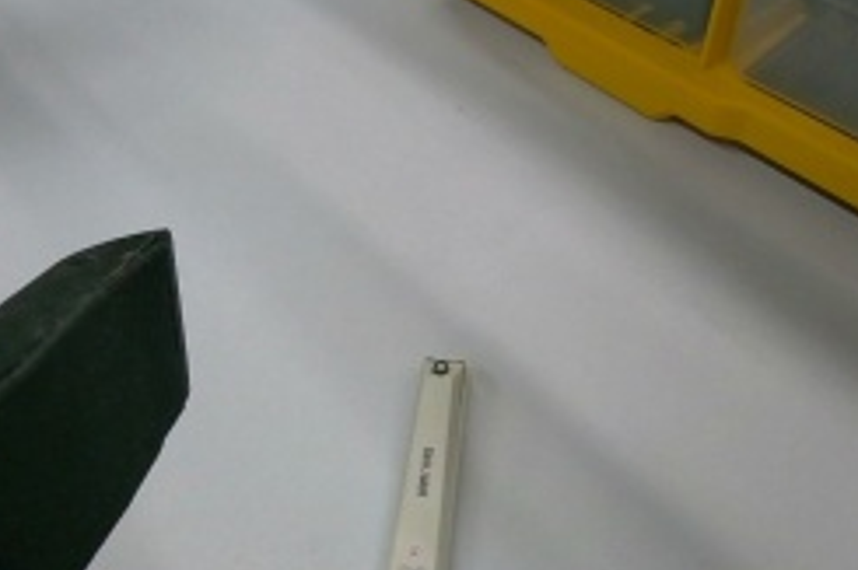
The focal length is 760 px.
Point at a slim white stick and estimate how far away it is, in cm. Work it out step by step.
Location: (425, 522)
Opposite edges: (400, 492), (456, 499)
Size in pixels = sqrt((456 - 400)^2 + (499 - 492)^2) = 56 px
Actual size ≈ 1.3 cm
Depth = focal length * actual size / size in pixels = 760 * 1.3 / 56 = 17.6 cm
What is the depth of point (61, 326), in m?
0.070
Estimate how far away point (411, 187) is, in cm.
26.2
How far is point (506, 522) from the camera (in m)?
0.182
